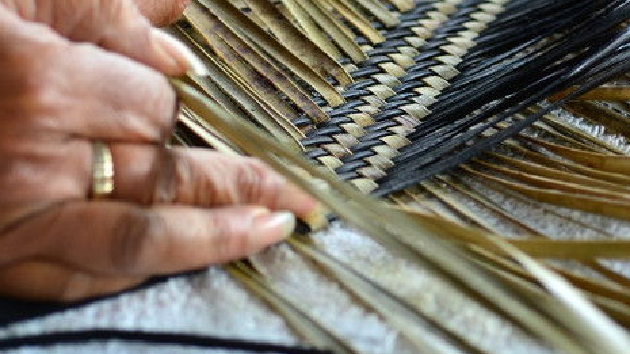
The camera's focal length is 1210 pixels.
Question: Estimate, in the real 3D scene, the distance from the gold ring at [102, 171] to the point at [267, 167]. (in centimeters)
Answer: 5.9cm

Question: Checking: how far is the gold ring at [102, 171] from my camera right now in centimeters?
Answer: 39.2cm

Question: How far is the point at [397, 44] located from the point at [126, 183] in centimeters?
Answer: 18.2cm

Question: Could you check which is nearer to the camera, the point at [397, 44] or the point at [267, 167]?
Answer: the point at [267, 167]

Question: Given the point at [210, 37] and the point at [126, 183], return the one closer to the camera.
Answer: the point at [126, 183]

